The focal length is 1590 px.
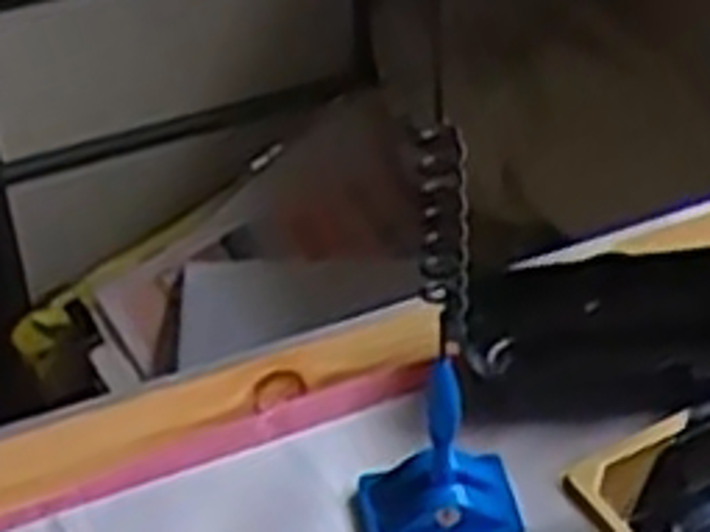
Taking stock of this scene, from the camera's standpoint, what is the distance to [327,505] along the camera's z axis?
1.554ft

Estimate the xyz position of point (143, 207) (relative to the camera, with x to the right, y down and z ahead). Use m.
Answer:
(-0.174, -0.049, 1.344)

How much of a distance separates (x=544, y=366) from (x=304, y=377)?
0.257ft

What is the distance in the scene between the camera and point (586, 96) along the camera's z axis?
4.328ft

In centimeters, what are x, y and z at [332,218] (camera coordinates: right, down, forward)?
(-1.7, -3.8, 128.3)

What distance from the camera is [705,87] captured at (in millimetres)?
1325

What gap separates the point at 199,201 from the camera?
4.464ft

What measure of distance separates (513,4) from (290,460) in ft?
2.615

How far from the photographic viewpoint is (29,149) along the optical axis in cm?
125.9

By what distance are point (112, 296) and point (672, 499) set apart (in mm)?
856

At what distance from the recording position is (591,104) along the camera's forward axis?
51.82 inches

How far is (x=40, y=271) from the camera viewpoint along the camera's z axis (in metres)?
1.357

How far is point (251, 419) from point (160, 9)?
79.4 centimetres

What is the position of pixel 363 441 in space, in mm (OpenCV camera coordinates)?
(3, 55, 503)

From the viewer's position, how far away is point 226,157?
134.2cm

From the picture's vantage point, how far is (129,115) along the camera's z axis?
1.284 meters
